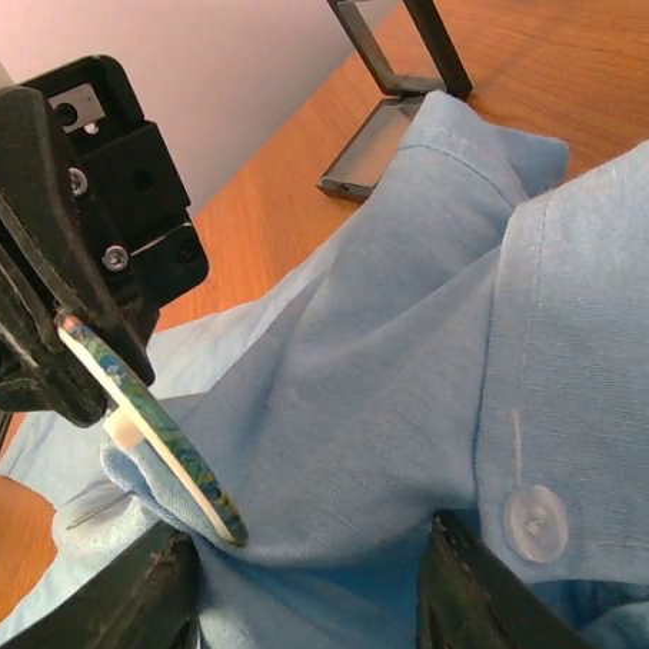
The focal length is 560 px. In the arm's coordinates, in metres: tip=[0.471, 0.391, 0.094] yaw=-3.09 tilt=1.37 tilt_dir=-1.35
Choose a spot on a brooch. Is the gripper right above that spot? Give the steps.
Brooch: at (156, 436)
Spot straight below the gripper: (314, 531)
Gap right in the image: about 0.005 m, after correcting for the viewing angle (in raw pixels, the point is left of the landing spot)
Gap up in the image: about -0.004 m
Image right, in the arm's axes = (cos(yaw), sin(yaw)) = (cos(-3.09), sin(-3.09)) = (-0.999, -0.052)
Image up, in the arm's axes = (-sin(yaw), cos(yaw)) = (0.052, -0.999)
Move = gap right * image right + gap up * image up = 0.005 * (-0.999, -0.052) + (-0.004) * (0.052, -0.999) = (-0.005, 0.004) m
Goal = tip + move = (0.471, 0.391) + (-0.005, 0.004) = (0.466, 0.395) m
Length of the move = sqrt((-0.005)^2 + 0.004^2) = 0.006 m
Lined up (within 0.02 m)? 0.006 < 0.02, so yes
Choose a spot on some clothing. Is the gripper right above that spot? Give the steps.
Clothing: at (392, 386)
Spot straight below the gripper: (314, 531)
Gap right in the image: about 0.022 m
Gap up in the image: about 0.017 m
Image right, in the arm's axes = (cos(yaw), sin(yaw)) = (cos(-3.09), sin(-3.09)) = (-0.999, -0.052)
Image up, in the arm's axes = (-sin(yaw), cos(yaw)) = (0.052, -0.999)
Move = gap right * image right + gap up * image up = 0.022 * (-0.999, -0.052) + 0.017 * (0.052, -0.999) = (-0.021, -0.018) m
Goal = tip + move = (0.471, 0.391) + (-0.021, -0.018) = (0.450, 0.373) m
Length of the move = sqrt((-0.021)^2 + (-0.018)^2) = 0.028 m
Lined up (within 0.02 m)? 0.028 >= 0.02, so no
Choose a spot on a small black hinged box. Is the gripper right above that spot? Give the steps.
Small black hinged box: at (399, 107)
Spot straight below the gripper: (314, 531)
Gap right in the image: about 0.019 m
Gap up in the image: about 0.282 m
Image right, in the arm's axes = (cos(yaw), sin(yaw)) = (cos(-3.09), sin(-3.09)) = (-0.999, -0.052)
Image up, in the arm's axes = (-sin(yaw), cos(yaw)) = (0.052, -0.999)
Move = gap right * image right + gap up * image up = 0.019 * (-0.999, -0.052) + 0.282 * (0.052, -0.999) = (-0.004, -0.283) m
Goal = tip + move = (0.471, 0.391) + (-0.004, -0.283) = (0.467, 0.108) m
Length of the move = sqrt((-0.004)^2 + (-0.283)^2) = 0.283 m
Lined up (within 0.02 m)? 0.283 >= 0.02, so no
